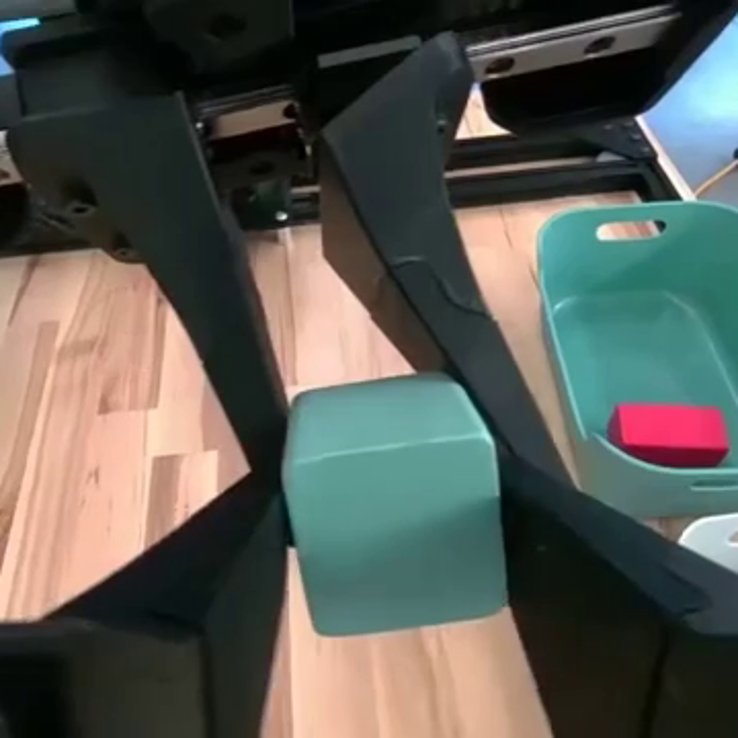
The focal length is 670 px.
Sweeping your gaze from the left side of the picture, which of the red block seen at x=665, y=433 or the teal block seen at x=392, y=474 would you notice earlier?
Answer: The teal block.
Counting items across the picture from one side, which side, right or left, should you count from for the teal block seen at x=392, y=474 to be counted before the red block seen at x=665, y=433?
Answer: Left.
